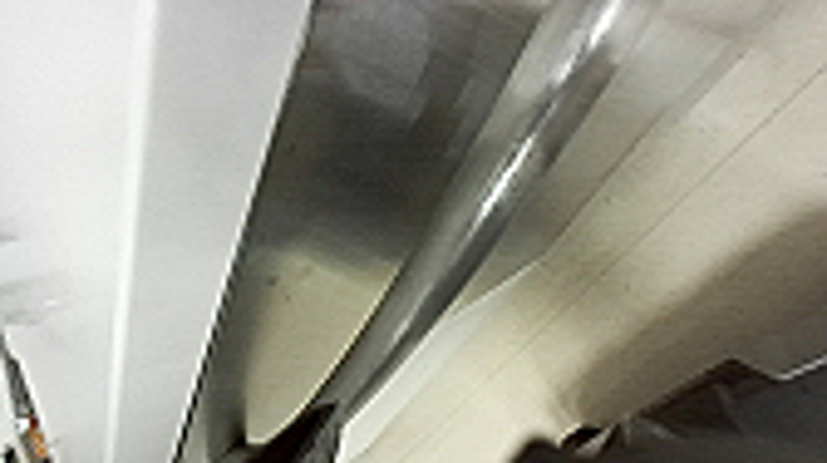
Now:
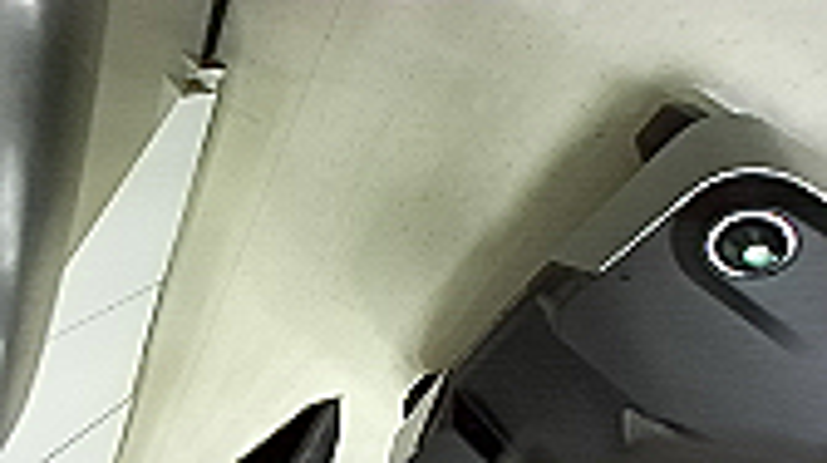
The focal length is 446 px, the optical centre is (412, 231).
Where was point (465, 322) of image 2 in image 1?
[626, 385]
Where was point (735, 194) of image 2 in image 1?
out of view
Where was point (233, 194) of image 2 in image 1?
hidden
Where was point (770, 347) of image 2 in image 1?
out of view
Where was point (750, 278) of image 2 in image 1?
out of view
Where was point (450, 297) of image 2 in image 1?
[615, 361]
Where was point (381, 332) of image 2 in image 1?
[545, 377]
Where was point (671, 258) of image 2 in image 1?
out of view
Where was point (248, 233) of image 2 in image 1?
hidden
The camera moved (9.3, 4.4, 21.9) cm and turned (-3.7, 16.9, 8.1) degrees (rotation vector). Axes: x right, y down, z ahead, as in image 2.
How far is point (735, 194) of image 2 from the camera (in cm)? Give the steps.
Same point in image 1: out of view, so can't triangulate
Depth ≈ 32.6 cm
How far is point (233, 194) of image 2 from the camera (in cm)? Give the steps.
Same point in image 1: hidden, so can't triangulate
Depth ≈ 89.1 cm
